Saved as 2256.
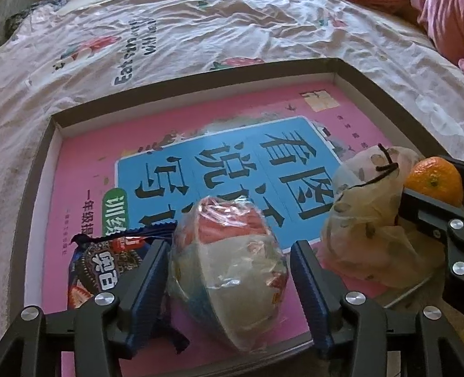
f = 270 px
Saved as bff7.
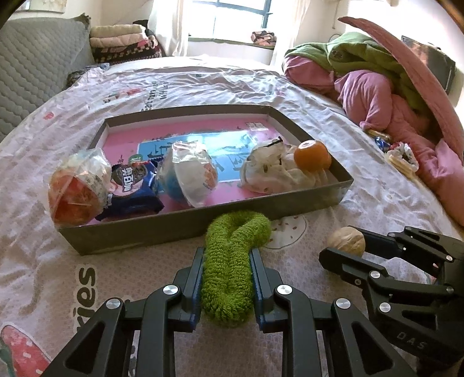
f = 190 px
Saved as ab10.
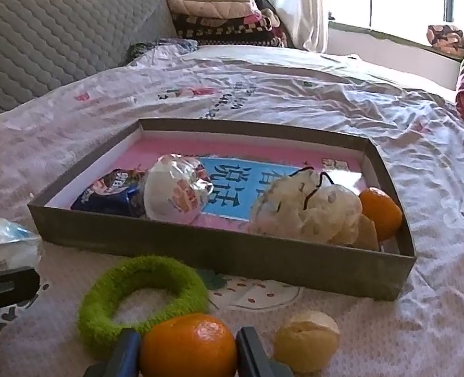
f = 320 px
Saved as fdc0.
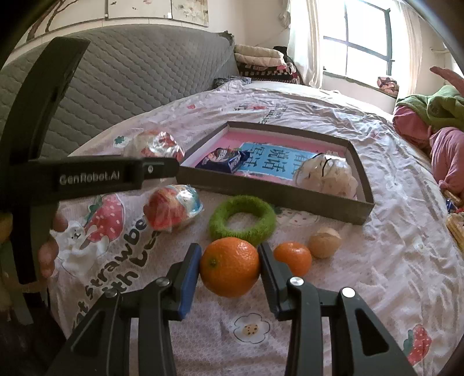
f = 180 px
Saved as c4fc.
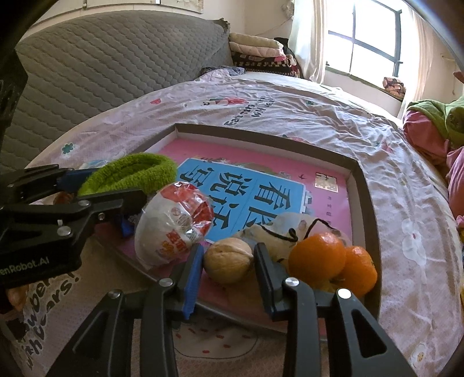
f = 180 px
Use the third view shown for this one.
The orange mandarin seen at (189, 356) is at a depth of 94 millimeters.
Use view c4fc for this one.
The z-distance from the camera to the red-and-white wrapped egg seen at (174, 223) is 110 millimeters.
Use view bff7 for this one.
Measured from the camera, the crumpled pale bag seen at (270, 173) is 193 millimeters away.
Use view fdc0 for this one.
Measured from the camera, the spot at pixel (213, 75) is 1130 millimeters away.
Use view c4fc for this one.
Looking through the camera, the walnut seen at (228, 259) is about 99 millimeters away.
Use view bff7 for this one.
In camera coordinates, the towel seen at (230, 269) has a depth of 97 millimeters.
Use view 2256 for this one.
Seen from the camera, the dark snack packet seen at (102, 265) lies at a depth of 122 millimeters.
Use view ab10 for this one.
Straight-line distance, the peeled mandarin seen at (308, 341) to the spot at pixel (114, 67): 1316 millimeters.
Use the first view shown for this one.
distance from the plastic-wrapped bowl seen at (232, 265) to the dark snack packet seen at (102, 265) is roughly 74 millimeters
